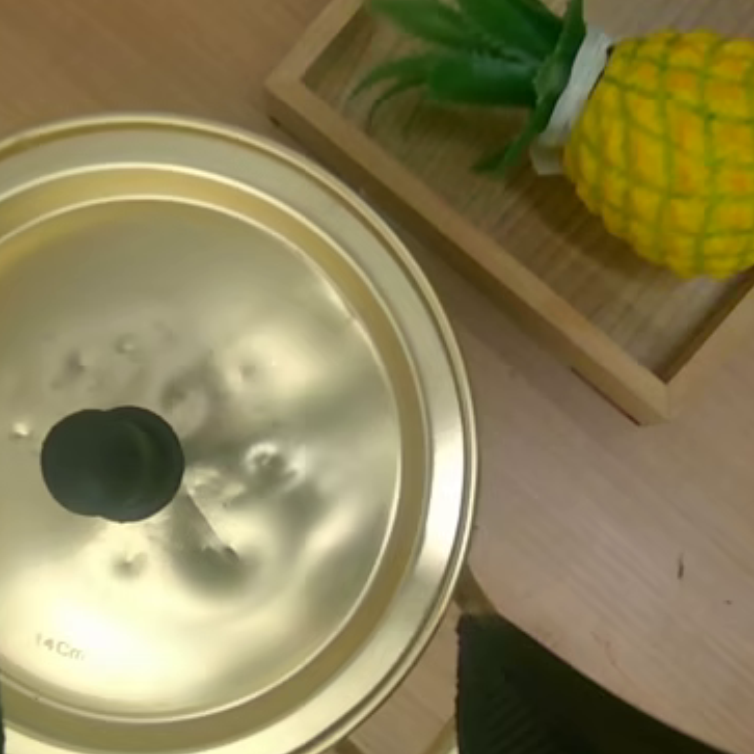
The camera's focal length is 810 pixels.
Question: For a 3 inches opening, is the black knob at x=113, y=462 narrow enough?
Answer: Yes.

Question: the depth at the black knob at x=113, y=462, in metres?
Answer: 0.173 metres.

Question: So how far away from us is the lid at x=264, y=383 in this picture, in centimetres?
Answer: 19.9 centimetres.

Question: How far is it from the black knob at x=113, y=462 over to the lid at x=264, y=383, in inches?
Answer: 1.7 inches.

